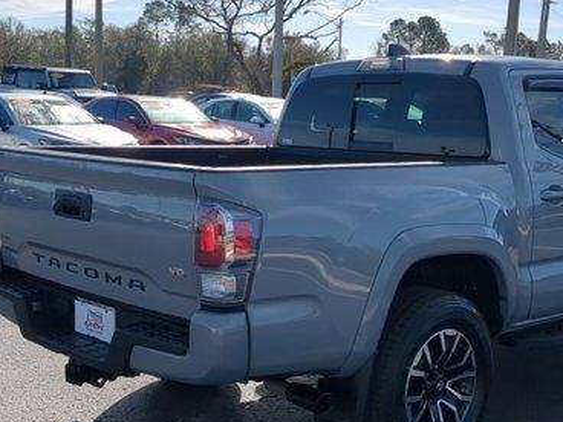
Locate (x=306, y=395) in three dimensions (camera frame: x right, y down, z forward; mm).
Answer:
(111, 810, 3838)

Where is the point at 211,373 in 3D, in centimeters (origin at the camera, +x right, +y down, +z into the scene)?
(-26, 62, 331)

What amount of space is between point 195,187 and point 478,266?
5.68 ft

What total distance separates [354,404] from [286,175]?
3.52ft

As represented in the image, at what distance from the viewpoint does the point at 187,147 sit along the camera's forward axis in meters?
5.82

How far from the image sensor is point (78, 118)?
1555 cm

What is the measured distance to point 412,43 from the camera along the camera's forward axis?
210 ft

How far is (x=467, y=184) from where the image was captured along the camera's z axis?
4143 mm

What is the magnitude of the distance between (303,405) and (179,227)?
1048 millimetres

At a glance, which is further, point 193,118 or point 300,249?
point 193,118

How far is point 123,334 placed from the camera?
3596 mm

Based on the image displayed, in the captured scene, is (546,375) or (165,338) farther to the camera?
(546,375)

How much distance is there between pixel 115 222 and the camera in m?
3.69

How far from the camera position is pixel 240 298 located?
3.35 m

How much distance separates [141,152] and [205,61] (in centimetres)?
5309

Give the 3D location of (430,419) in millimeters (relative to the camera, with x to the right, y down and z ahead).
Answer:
(705, 987, 4099)

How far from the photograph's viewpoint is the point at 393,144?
16.4 ft

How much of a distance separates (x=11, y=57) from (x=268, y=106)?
1537 inches

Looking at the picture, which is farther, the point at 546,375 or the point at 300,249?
the point at 546,375

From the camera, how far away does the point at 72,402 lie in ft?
16.3

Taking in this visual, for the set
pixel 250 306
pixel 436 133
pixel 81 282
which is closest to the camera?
pixel 250 306

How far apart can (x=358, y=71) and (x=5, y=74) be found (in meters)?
23.3

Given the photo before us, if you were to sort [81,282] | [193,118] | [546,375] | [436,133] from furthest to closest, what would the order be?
[193,118] > [546,375] > [436,133] > [81,282]
